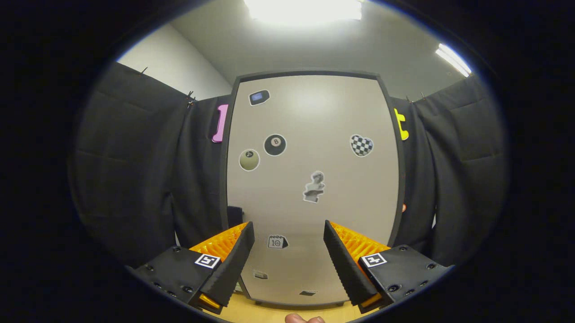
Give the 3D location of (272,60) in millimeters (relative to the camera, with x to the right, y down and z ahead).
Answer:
(-236, -1798, 1634)

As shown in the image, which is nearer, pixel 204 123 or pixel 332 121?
pixel 332 121

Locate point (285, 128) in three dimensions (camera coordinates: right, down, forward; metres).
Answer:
(-0.006, -0.079, 0.269)

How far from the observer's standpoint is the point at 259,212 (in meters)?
0.25

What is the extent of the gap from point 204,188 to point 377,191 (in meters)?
1.06

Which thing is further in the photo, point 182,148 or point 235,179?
point 182,148

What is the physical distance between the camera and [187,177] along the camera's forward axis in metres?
0.92

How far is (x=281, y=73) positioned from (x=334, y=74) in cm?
13.3

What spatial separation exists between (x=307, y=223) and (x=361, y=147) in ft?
0.63

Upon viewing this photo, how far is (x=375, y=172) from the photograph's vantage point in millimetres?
240

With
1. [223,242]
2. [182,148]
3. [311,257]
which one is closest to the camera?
[223,242]

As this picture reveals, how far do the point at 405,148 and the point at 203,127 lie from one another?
62.02 inches

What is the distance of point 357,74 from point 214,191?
1085mm

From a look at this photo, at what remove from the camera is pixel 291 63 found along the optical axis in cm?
166.4

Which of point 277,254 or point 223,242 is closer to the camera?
point 223,242

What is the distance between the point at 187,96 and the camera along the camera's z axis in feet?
3.26

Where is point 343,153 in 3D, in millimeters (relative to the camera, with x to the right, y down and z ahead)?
(103, -25, 252)

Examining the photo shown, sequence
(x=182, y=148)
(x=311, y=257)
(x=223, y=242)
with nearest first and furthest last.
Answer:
(x=223, y=242)
(x=311, y=257)
(x=182, y=148)

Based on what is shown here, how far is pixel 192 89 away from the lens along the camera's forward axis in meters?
1.27

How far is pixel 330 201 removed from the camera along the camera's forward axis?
0.802 feet

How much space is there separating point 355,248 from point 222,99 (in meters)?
1.36

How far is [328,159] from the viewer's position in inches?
10.00

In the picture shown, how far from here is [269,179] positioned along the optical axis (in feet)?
0.85
